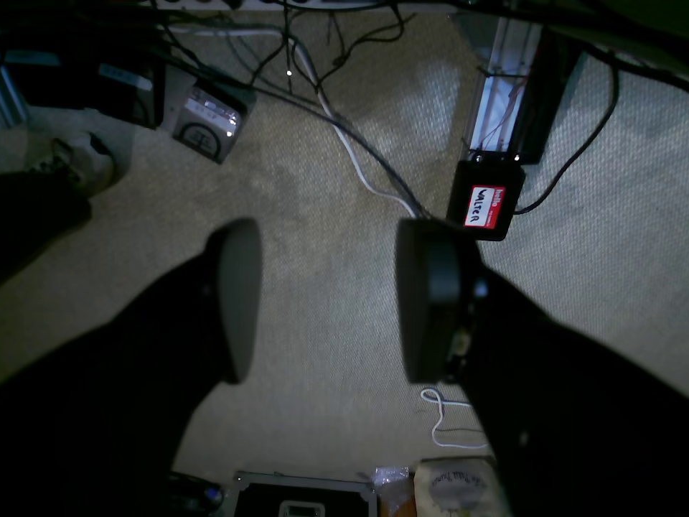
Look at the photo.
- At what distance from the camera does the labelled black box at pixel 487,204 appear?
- 0.605 m
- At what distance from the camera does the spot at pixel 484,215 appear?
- 0.615 m
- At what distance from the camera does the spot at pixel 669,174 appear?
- 0.665 m
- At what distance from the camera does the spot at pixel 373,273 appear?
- 0.795 m
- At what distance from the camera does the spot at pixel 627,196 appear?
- 0.693 m
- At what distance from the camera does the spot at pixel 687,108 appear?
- 0.609 m
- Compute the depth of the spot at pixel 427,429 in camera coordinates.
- 1.046 m
